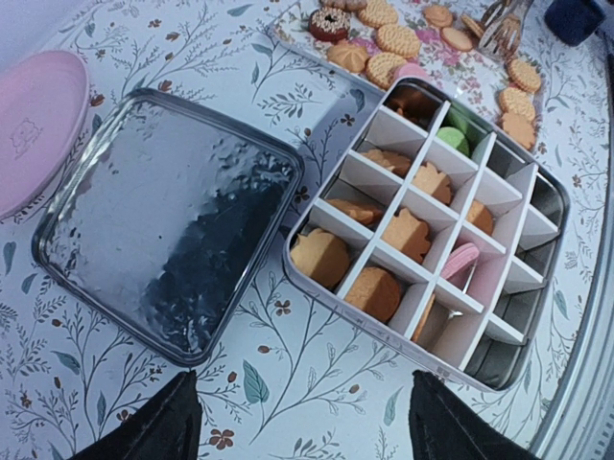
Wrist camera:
After a horizontal flip of this frame, like a selfie preview, where would the lid at <160, 225> appear: left or right? -> right
If you trim the photo inward from its left edge, which gets cut off first, the pink cookie at <416, 69> or the lid at <160, 225>? -> the lid
If the items were listed from top to bottom as they appear in the image, would the pink cookie at <416, 69> come after the lid at <160, 225>? -> no
A crop window starts centred on the image; to move it farther from the pink cookie at <416, 69>, should it slide right or left? -> left
Taking image rows numbered from the bottom, is the row of the pink cookie at <416, 69> minus the row of the lid at <160, 225> positive or negative? -> positive
